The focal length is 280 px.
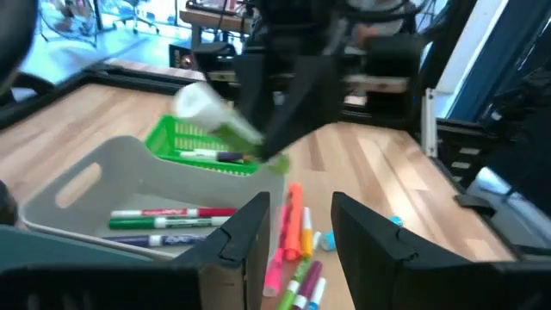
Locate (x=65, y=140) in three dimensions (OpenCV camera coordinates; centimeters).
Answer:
(-32.0, -2.6, 41.7)

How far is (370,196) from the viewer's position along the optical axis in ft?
1.400

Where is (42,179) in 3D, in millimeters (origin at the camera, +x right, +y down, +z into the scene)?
(-291, 27, 342)

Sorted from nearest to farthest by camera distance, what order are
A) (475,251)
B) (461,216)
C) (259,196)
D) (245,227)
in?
(245,227) → (259,196) → (475,251) → (461,216)

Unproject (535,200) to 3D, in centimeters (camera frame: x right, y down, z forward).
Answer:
(181.8, 29.9, 194.1)

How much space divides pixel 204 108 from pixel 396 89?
0.424 ft

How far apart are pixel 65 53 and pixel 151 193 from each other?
12.163 feet

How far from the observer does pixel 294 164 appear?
18.43 inches

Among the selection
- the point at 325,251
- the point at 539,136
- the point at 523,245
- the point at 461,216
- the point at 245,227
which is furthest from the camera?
the point at 539,136

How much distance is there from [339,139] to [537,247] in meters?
1.919

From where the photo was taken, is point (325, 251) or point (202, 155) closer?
point (325, 251)

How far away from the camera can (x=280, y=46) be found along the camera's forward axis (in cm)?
21.0

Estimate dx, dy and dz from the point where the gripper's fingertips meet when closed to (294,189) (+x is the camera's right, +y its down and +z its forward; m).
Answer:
(0.013, 0.025, 0.286)

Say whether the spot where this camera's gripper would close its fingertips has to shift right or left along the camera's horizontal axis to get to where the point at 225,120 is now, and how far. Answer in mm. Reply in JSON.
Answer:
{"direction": "left", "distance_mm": 37}

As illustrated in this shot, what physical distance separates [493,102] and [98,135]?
2.847ft

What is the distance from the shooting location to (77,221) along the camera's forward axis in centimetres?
26.5

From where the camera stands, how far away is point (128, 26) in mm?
4131

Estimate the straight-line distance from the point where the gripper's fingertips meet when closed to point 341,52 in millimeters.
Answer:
124

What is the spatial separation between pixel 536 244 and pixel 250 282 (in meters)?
2.348

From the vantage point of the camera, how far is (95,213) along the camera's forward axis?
289 millimetres

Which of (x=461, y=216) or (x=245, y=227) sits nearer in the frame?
(x=245, y=227)

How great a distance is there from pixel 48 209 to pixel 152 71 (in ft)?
1.766

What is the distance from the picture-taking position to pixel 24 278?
3.5 cm

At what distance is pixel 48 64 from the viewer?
9.117ft

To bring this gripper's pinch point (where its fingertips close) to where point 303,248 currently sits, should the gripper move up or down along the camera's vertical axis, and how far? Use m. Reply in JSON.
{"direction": "down", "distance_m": 0.081}

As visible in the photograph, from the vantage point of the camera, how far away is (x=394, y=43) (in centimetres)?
17.5

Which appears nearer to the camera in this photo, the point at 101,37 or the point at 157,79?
the point at 157,79
